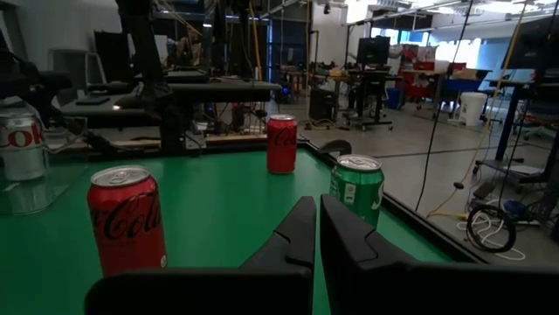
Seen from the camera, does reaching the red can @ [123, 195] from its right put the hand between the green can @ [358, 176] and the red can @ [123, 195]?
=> Yes
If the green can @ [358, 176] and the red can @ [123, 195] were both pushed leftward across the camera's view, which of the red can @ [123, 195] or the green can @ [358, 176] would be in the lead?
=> The red can
